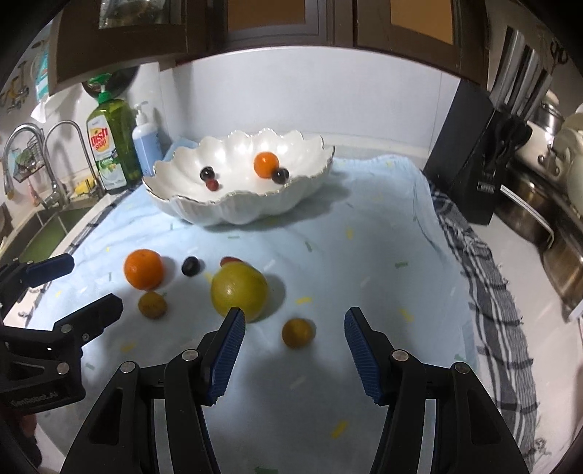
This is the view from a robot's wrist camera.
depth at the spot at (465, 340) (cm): 14.2
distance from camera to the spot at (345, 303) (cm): 19.1
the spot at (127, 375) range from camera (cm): 5.4
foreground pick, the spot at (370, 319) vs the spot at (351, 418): spot at (351, 418)
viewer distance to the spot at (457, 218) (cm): 28.5
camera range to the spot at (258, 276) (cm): 17.0
